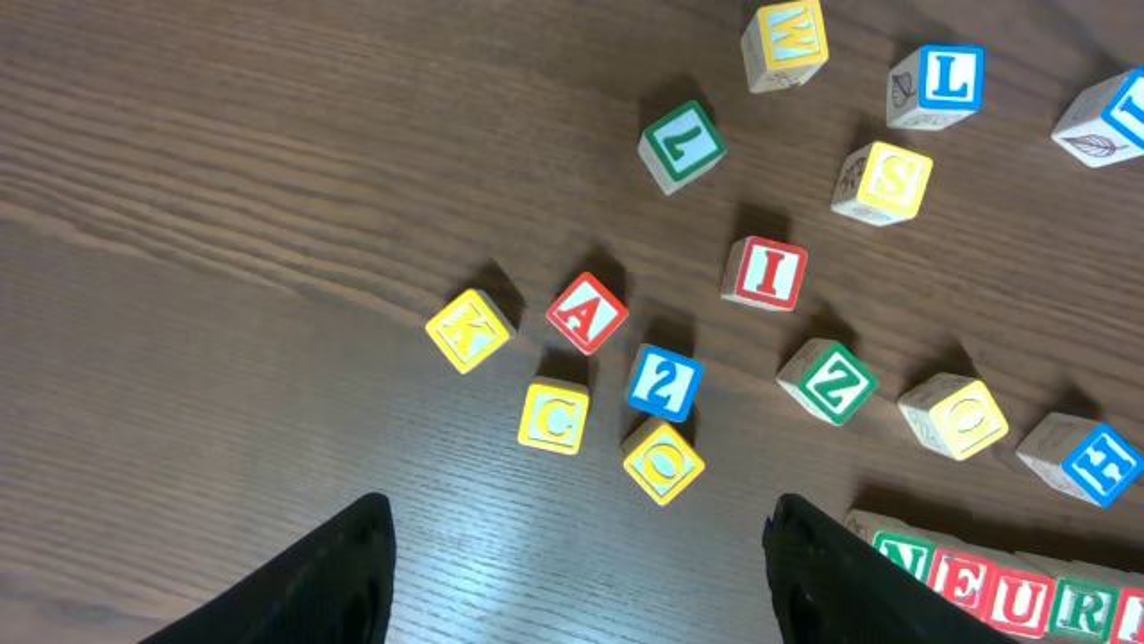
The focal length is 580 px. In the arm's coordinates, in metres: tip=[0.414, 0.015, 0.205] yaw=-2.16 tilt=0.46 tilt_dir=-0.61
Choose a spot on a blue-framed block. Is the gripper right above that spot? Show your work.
Blue-framed block: at (653, 403)
Where the gripper would land: (569, 396)
Gap right in the picture ~ 0.040 m
Gap up in the picture ~ -0.004 m
Picture right, in the arm's axes = (cos(yaw), sin(yaw)) = (cos(-2.16), sin(-2.16)) = (-0.556, -0.831)
Picture up, in the arm's axes = (-sin(yaw), cos(yaw)) = (0.831, -0.556)
Move = gap right * picture right + gap up * picture up = 0.040 * (-0.556, -0.831) + (-0.004) * (0.831, -0.556) = (-0.026, -0.031) m
New position = tip + move = (0.414, 0.015) + (-0.026, -0.031) = (0.388, -0.016) m
Distance to move = sqrt((-0.026)**2 + (-0.031)**2) = 0.040 m
Lined up (within 0.02 m)? 0.040 >= 0.02, so no
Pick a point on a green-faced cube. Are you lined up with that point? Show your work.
Green-faced cube: at (681, 149)
Where the gripper would land: (569, 396)
Gap right in the picture ~ 0.052 m
Gap up in the picture ~ 0.117 m
Picture right, in the arm's axes = (cos(yaw), sin(yaw)) = (cos(-2.16), sin(-2.16)) = (-0.556, -0.831)
Picture up, in the arm's axes = (-sin(yaw), cos(yaw)) = (0.831, -0.556)
Move = gap right * picture right + gap up * picture up = 0.052 * (-0.556, -0.831) + 0.117 * (0.831, -0.556) = (0.068, -0.108) m
New position = tip + move = (0.414, 0.015) + (0.068, -0.108) = (0.482, -0.093) m
Distance to move = sqrt(0.068**2 + (-0.108)**2) = 0.128 m
Lined up (within 0.02 m)? 0.128 >= 0.02, so no
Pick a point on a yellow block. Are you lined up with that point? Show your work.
Yellow block: at (555, 417)
Where the gripper would land: (569, 396)
Gap right in the picture ~ -0.007 m
Gap up in the picture ~ -0.011 m
Picture right, in the arm's axes = (cos(yaw), sin(yaw)) = (cos(-2.16), sin(-2.16)) = (-0.556, -0.831)
Picture up, in the arm's axes = (-sin(yaw), cos(yaw)) = (0.831, -0.556)
Move = gap right * picture right + gap up * picture up = -0.007 * (-0.556, -0.831) + (-0.011) * (0.831, -0.556) = (-0.005, 0.012) m
New position = tip + move = (0.414, 0.015) + (-0.005, 0.012) = (0.409, 0.027) m
Distance to move = sqrt((-0.005)**2 + 0.012**2) = 0.013 m
Lined up (within 0.02 m)? 0.013 < 0.02, so yes
